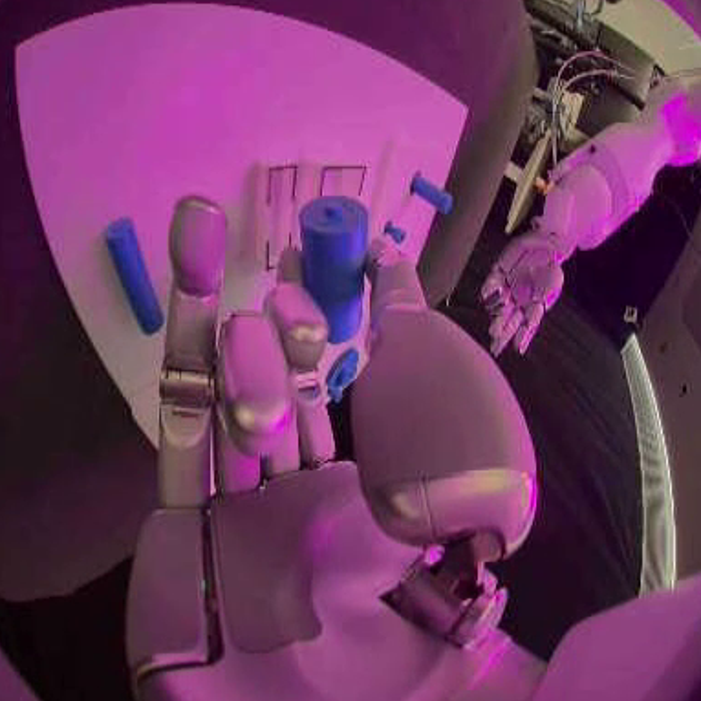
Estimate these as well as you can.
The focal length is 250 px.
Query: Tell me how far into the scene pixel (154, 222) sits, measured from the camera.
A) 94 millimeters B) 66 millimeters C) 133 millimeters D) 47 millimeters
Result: A
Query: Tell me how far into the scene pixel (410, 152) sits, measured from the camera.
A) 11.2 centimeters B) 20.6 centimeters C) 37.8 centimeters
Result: B
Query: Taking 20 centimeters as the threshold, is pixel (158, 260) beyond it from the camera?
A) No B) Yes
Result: A
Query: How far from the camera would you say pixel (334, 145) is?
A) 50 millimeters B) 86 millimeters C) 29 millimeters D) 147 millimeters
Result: D
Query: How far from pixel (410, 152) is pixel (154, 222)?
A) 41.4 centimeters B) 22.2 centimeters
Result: B
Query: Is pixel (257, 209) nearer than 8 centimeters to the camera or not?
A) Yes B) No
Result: B
